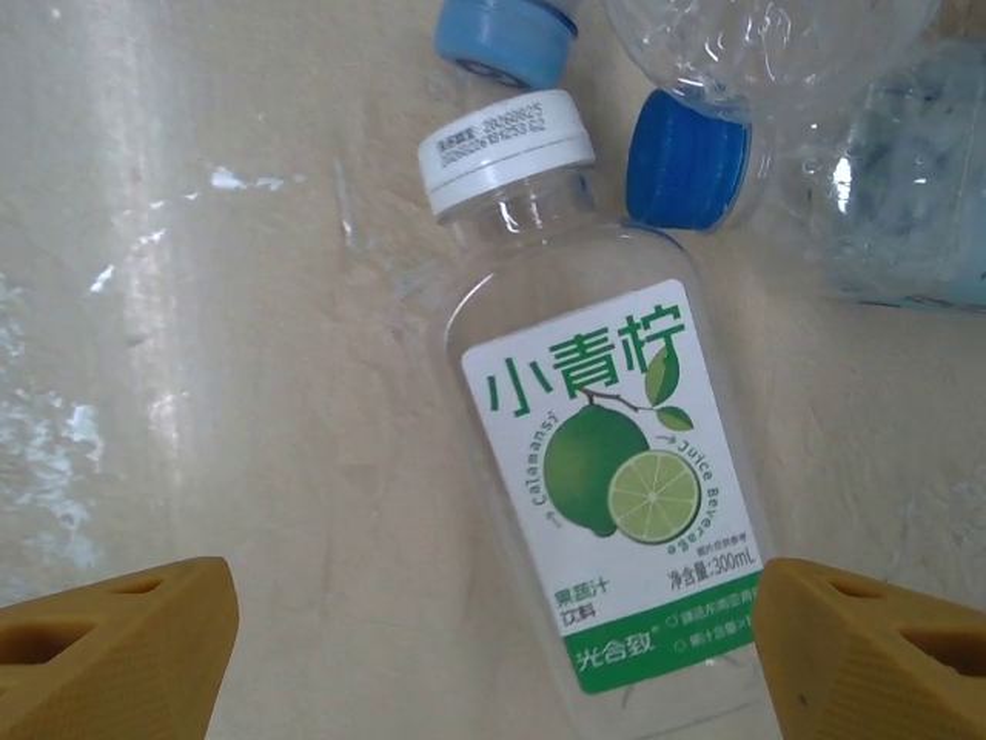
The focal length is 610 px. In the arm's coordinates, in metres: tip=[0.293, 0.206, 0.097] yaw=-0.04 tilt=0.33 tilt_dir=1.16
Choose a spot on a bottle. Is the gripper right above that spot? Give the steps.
Bottle: pixel (583, 369)
Where the gripper would land: (460, 433)
Offset right in the picture ≈ 0.025 m
Offset up in the picture ≈ 0.026 m
Picture right, in the arm's axes = (cos(yaw), sin(yaw)) = (cos(-0.04), sin(-0.04)) = (0.999, -0.040)
Picture up, in the arm's axes = (-sin(yaw), cos(yaw)) = (0.040, 0.999)
Move = offset right × picture right + offset up × picture up = 0.025 × (0.999, -0.040) + 0.026 × (0.040, 0.999) = (0.026, 0.025) m
Goal = tip + move = (0.293, 0.206) + (0.026, 0.025) = (0.319, 0.231) m
Distance to move = √(0.026² + 0.025²) = 0.036 m
Lined up (within 0.02 m)? 0.036 ≥ 0.02, so no
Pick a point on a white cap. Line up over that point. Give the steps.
White cap: pixel (521, 137)
Where the gripper would land: (460, 433)
Offset right in the picture ≈ 0.012 m
Offset up in the picture ≈ 0.076 m
Picture right, in the arm's axes = (cos(yaw), sin(yaw)) = (cos(-0.04), sin(-0.04)) = (0.999, -0.040)
Picture up, in the arm's axes = (-sin(yaw), cos(yaw)) = (0.040, 0.999)
Move = offset right × picture right + offset up × picture up = 0.012 × (0.999, -0.040) + 0.076 × (0.040, 0.999) = (0.015, 0.075) m
Goal = tip + move = (0.293, 0.206) + (0.015, 0.075) = (0.308, 0.281) m
Distance to move = √(0.015² + 0.075²) = 0.076 m
Already lined up (within 0.02 m)? 0.076 ≥ 0.02, so no
